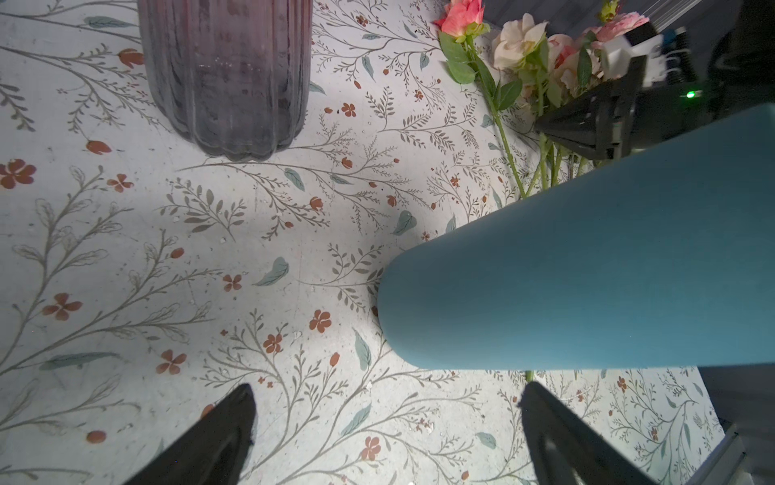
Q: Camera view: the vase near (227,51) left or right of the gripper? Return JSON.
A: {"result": "left"}
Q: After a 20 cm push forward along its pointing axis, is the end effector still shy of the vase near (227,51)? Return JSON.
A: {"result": false}
